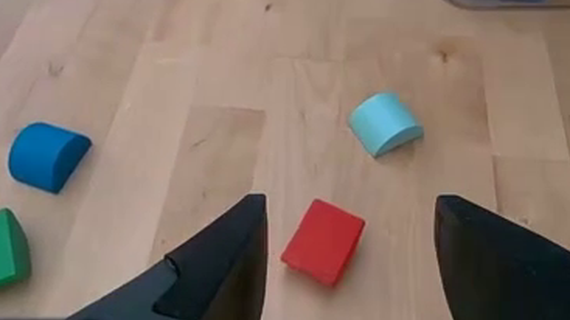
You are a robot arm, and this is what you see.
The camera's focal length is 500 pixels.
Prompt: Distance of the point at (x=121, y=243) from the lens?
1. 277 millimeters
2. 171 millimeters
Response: 1

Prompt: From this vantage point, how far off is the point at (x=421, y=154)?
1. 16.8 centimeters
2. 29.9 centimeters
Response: 2

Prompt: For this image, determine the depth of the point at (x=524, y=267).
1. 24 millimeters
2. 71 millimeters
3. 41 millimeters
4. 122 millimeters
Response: 2

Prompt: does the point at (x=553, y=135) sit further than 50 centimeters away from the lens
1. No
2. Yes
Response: 1

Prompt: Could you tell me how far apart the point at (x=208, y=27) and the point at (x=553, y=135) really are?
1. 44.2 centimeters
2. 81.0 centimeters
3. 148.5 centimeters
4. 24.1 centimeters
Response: 4

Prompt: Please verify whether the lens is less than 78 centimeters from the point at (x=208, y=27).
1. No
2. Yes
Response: 2

